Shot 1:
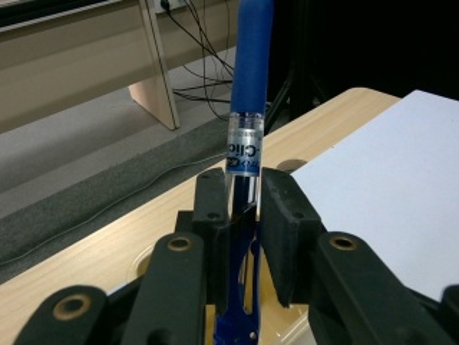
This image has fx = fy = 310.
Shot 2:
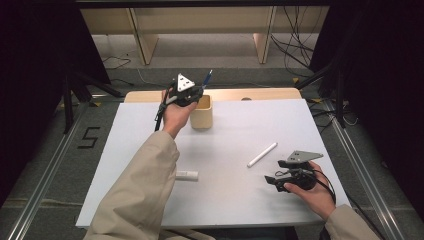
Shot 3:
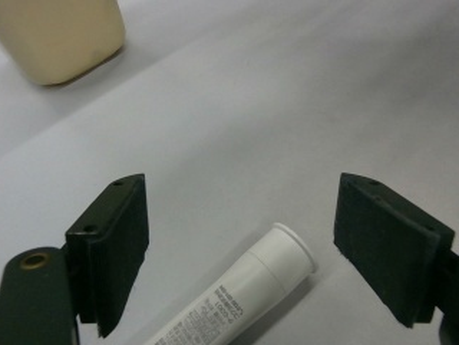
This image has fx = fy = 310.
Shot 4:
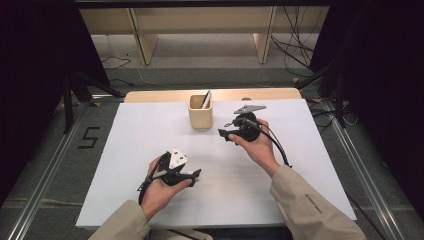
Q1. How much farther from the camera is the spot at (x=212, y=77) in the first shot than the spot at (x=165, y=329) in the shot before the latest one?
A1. 2.1 metres

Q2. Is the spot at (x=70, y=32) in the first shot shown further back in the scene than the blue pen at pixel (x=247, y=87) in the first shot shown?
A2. yes

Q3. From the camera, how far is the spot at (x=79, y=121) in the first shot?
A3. 2.0 metres

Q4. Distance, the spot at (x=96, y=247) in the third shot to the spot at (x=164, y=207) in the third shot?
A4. 0.1 metres

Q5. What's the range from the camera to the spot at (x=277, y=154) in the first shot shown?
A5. 0.4 metres

